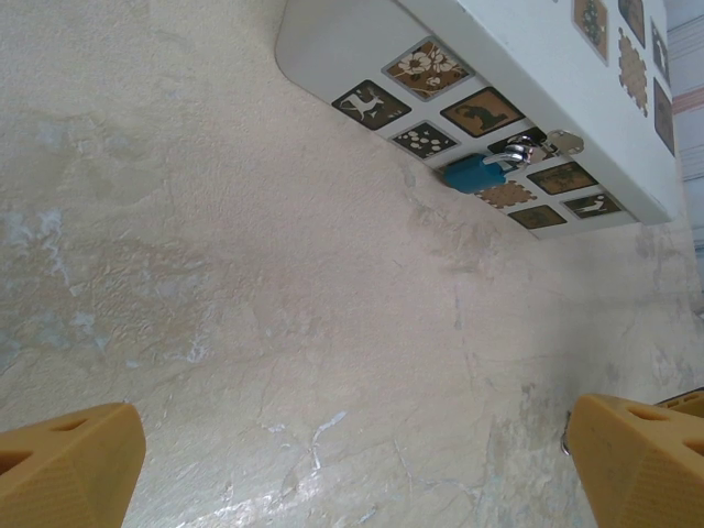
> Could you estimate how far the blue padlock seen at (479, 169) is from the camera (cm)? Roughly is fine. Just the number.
23
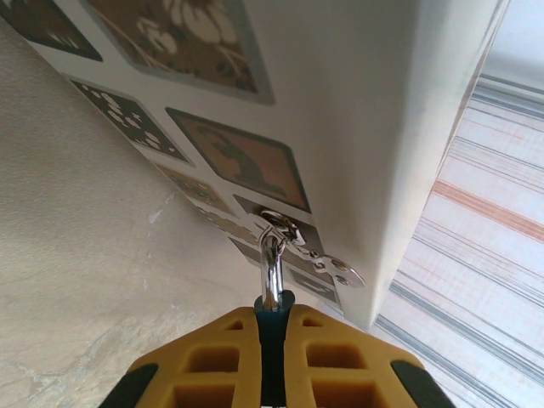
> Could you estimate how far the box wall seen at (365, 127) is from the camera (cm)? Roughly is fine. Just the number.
5
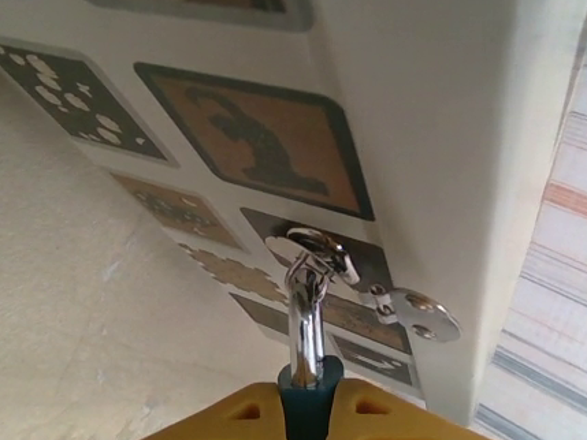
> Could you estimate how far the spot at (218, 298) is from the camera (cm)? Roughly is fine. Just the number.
23
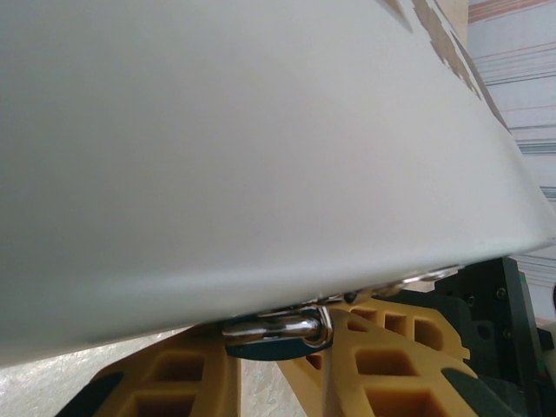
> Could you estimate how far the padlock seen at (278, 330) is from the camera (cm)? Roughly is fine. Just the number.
7
